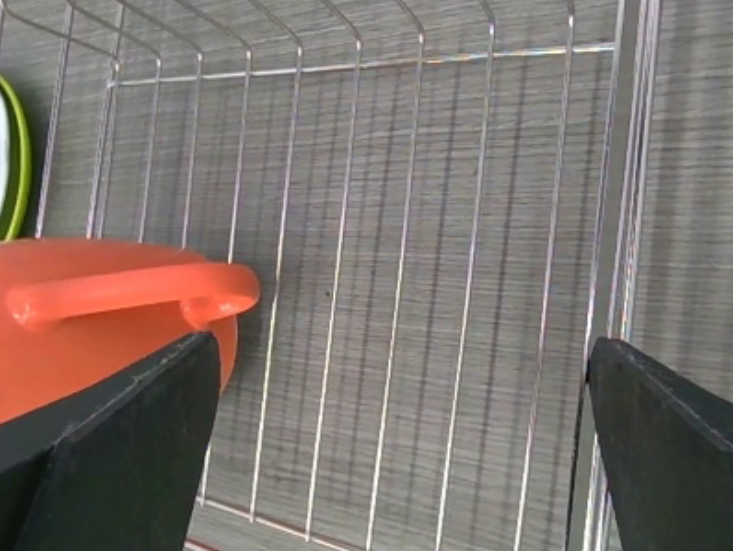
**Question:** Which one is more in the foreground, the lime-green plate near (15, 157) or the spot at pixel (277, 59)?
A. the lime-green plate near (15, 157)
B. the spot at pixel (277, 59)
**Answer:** B.

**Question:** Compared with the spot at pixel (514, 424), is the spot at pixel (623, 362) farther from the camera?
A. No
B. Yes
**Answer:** A.

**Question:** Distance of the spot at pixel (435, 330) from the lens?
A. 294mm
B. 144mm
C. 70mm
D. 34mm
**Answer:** A.

